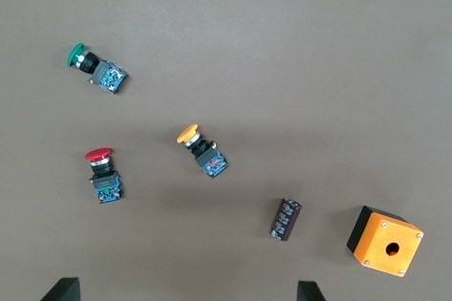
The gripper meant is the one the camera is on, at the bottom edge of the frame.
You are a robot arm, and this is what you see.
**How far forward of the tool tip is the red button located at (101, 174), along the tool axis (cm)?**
approximately 39.0 cm

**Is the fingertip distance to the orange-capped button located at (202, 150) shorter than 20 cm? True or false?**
false

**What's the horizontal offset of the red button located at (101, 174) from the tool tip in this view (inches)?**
left: 6.2 in

